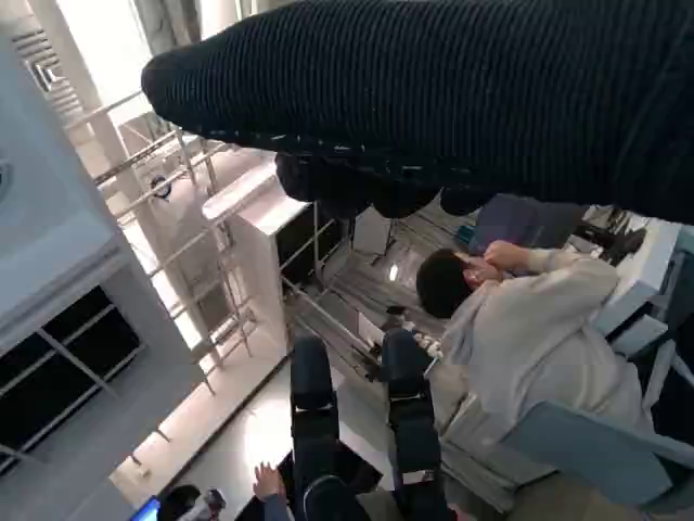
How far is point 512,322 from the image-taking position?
3.426ft

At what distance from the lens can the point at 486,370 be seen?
1.082 metres

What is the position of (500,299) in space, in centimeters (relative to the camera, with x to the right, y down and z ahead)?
(37.5, 9.7, 105.7)

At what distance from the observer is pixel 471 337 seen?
1.095m

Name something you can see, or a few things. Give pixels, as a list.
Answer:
- seated person [519, 326]

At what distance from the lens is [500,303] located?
1053mm

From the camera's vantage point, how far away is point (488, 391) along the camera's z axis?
1.086 m

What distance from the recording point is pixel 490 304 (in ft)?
3.496

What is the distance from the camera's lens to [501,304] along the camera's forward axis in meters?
1.051

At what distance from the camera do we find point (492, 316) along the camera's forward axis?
1055 mm
